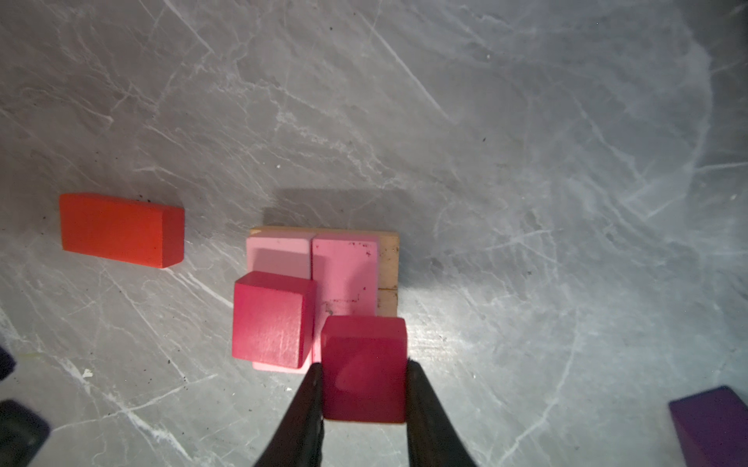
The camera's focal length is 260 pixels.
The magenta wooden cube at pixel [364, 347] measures 2.8 centimeters across.
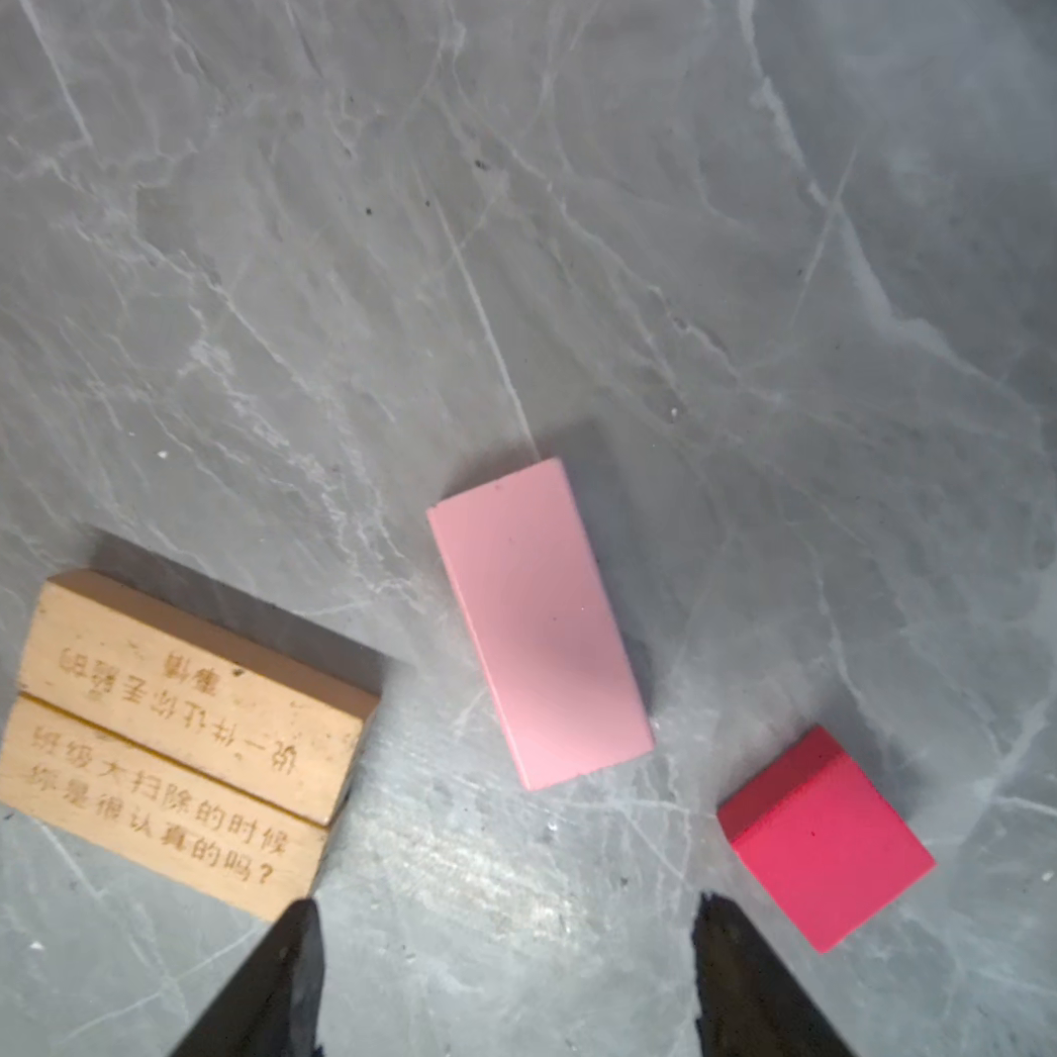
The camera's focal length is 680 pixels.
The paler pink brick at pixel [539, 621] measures 2.9 centimeters across.
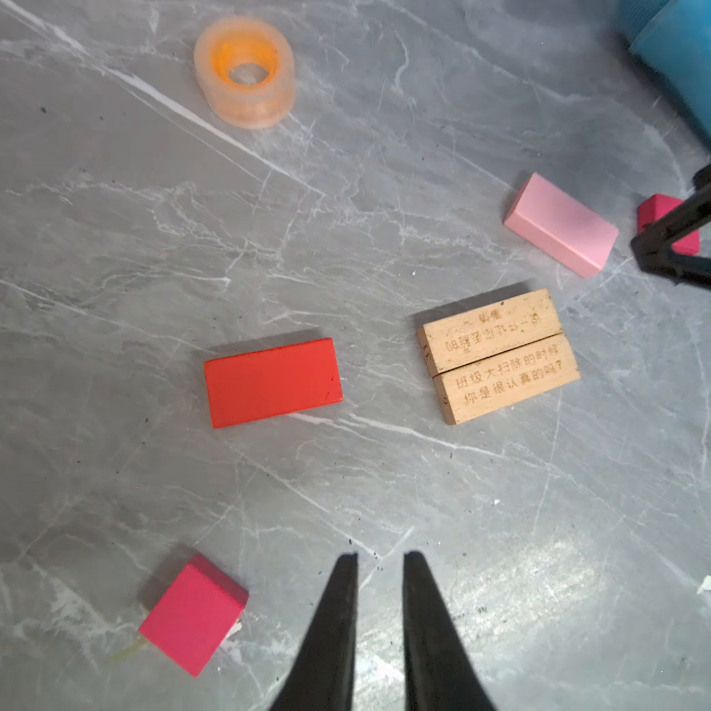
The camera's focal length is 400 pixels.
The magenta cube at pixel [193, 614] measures 3.0 centimeters across.
